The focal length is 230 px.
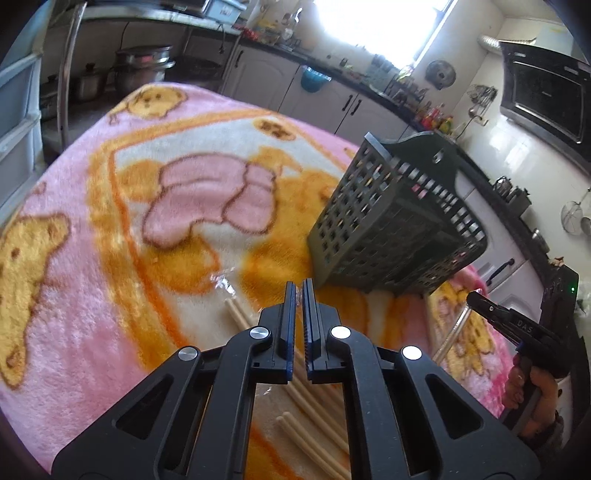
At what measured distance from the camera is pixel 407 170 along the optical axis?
0.197 metres

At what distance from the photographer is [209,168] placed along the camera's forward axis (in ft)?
0.817

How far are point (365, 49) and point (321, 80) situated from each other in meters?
0.834

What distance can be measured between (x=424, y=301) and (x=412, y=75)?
2043 millimetres

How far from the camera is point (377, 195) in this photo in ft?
0.493

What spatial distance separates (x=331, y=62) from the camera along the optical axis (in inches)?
57.79

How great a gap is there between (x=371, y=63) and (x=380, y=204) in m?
1.997

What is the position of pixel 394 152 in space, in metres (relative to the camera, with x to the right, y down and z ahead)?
(0.090, -0.075, 0.182)

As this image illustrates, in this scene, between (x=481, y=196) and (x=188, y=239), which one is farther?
(x=481, y=196)

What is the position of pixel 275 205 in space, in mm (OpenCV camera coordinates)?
(-22, -33, 251)

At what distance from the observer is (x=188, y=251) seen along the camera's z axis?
0.167 metres

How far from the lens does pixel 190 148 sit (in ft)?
0.855

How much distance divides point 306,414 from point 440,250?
181mm

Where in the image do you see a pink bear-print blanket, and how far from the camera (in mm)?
[110, 229], 143 mm

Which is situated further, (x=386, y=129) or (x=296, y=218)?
(x=386, y=129)

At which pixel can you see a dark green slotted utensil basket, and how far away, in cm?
(399, 218), 14.5 cm

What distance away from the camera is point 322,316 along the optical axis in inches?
3.62

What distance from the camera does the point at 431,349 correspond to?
0.650 feet

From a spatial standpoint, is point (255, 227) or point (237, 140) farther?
point (237, 140)
